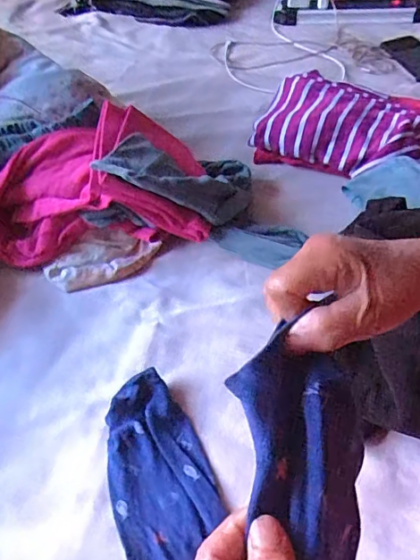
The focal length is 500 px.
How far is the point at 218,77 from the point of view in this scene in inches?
39.08

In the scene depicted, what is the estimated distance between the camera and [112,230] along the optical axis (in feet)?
2.229

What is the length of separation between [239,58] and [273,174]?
15.91 inches

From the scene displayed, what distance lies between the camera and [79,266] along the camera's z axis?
0.641m

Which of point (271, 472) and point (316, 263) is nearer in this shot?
point (271, 472)

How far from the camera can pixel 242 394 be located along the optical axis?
25.7 cm

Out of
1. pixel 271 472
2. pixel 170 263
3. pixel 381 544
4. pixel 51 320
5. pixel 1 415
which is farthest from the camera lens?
pixel 170 263

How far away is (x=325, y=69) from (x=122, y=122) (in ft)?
1.694

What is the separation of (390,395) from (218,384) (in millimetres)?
175

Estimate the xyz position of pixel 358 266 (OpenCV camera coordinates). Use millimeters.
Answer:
(82, -7, 273)

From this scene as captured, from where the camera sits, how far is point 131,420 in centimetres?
50.0

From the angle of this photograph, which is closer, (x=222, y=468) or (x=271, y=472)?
(x=271, y=472)

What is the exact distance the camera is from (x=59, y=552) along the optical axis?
440mm

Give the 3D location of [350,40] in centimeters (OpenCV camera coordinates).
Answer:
(30.1, -51.3, 105.0)

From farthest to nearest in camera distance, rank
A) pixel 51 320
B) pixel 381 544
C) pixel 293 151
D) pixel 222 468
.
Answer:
pixel 293 151 → pixel 51 320 → pixel 222 468 → pixel 381 544

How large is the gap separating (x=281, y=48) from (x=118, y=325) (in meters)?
0.760

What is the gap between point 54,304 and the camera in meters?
0.621

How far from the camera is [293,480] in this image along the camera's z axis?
0.809 ft

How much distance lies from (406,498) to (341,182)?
1.471 ft

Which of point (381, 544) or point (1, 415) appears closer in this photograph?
point (381, 544)

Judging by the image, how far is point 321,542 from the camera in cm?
24.9

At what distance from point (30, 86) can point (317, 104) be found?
1.401 ft

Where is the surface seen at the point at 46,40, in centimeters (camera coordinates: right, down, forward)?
(-37.4, -54.7, 113.7)
